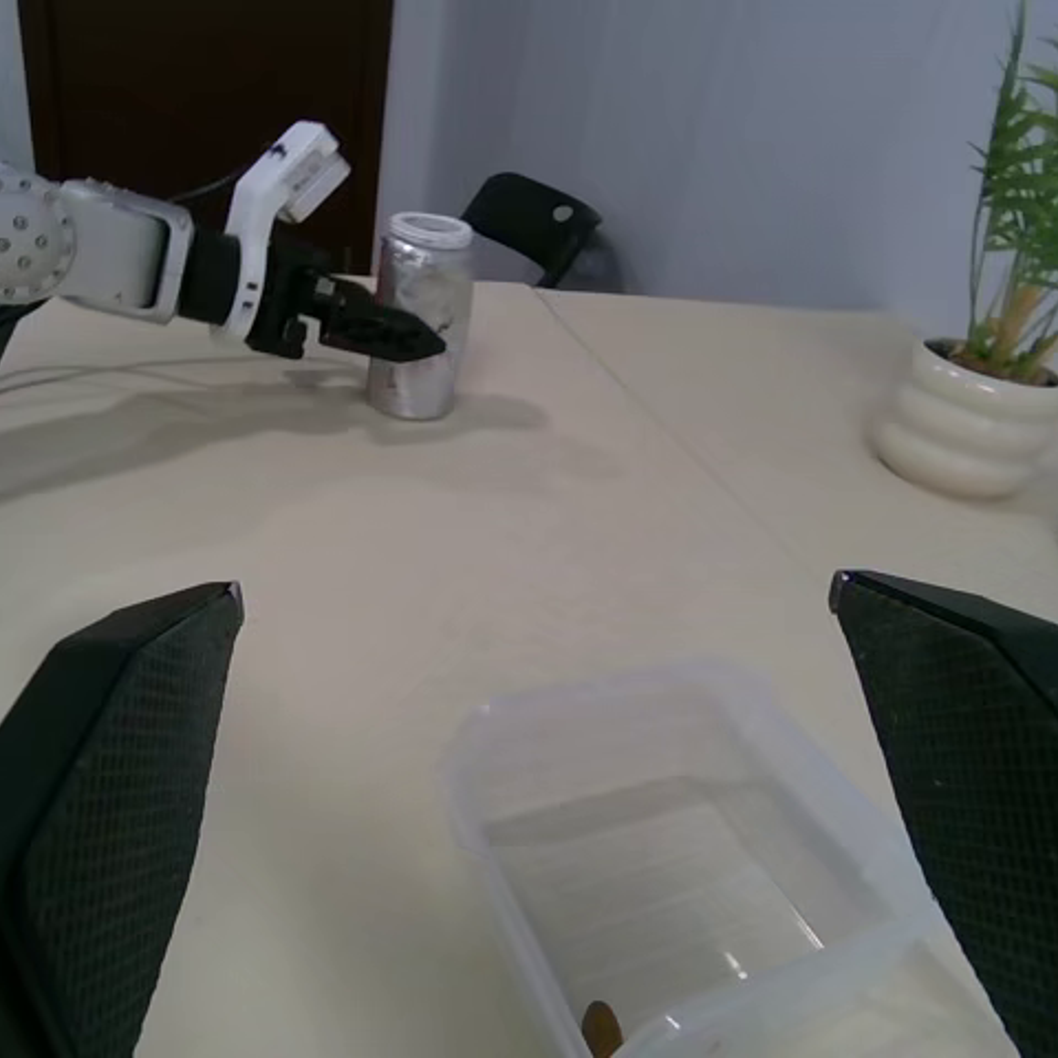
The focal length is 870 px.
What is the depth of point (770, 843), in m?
0.28
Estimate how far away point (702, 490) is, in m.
0.50
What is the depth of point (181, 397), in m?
0.49
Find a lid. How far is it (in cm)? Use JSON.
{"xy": [428, 230], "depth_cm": 47.7}
